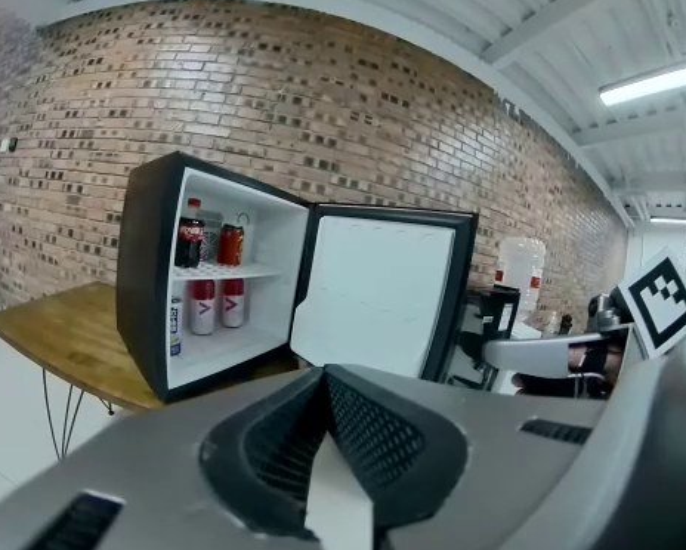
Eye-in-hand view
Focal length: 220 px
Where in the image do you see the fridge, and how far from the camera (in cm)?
(147,290), 31.7 cm
